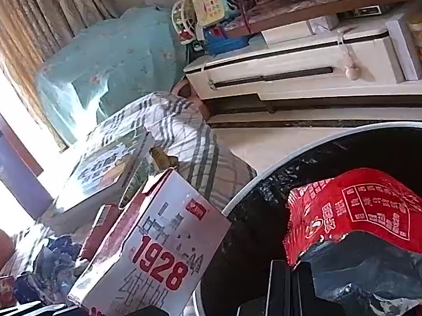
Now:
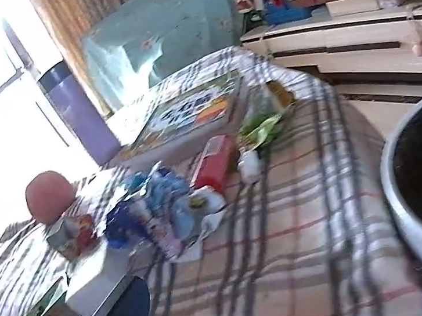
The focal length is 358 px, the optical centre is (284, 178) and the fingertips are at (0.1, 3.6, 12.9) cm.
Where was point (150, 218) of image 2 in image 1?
[40, 290]
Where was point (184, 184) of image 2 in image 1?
[70, 256]
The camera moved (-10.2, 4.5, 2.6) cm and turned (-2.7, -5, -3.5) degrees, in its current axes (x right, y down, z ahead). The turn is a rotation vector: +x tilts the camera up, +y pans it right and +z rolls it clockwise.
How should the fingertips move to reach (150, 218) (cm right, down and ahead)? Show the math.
In image 1: (40, 290)
Lens distortion: too large to triangulate
Estimated depth ~ 25.9 cm
Right of the camera ~ -10.2 cm
Down from the camera ~ 3.1 cm
From the fingertips = (right, down, depth) - fingertips = (-10.2, 3.1, 25.9) - (0.1, 3.6, 12.9) = (-10.3, -0.5, 13.0) cm
Between the fingers? no
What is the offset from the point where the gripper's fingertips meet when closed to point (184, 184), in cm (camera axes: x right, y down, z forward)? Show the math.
In image 1: (70, 256)
Lens distortion: too large to triangulate
Estimated depth ~ 28.2 cm
Right of the camera ~ -8.1 cm
Down from the camera ~ 0.5 cm
From the fingertips = (right, down, depth) - fingertips = (-8.1, 0.5, 28.2) - (0.1, 3.6, 12.9) = (-8.2, -3.1, 15.3) cm
Between the fingers? no
